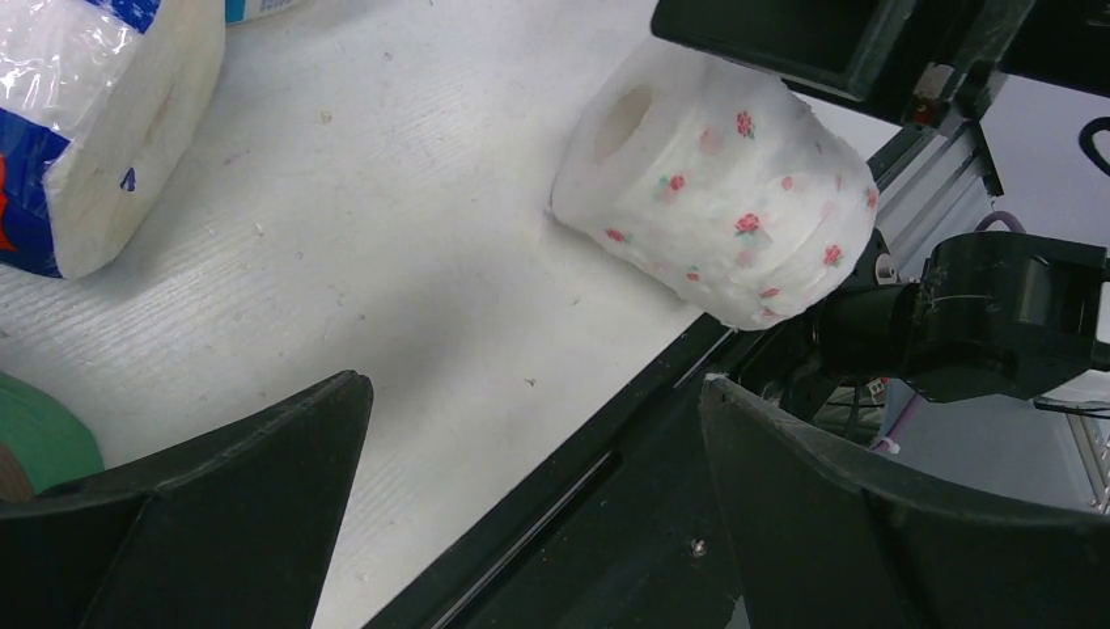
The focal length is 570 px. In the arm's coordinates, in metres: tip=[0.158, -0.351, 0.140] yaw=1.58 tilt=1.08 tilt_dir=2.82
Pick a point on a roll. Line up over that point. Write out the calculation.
Roll: pixel (711, 184)
Going straight down, the gripper lands at: (397, 381)
Error right in the picture ≈ 0.096 m
Error up in the picture ≈ 0.080 m
Picture right, in the arm's axes = (cos(yaw), sin(yaw)) = (cos(1.58), sin(1.58)) = (-0.009, 1.000)
Picture up, in the arm's axes = (-sin(yaw), cos(yaw)) = (-1.000, -0.009)
Move = error right × picture right + error up × picture up = 0.096 × (-0.009, 1.000) + 0.080 × (-1.000, -0.009) = (-0.081, 0.095) m
New position = tip + move = (0.158, -0.351) + (-0.081, 0.095) = (0.077, -0.256) m
Length of the move = √((-0.081)² + 0.095²) = 0.125 m
Lined up before the move (within 0.02 m)? 0.125 ≥ 0.02, so no
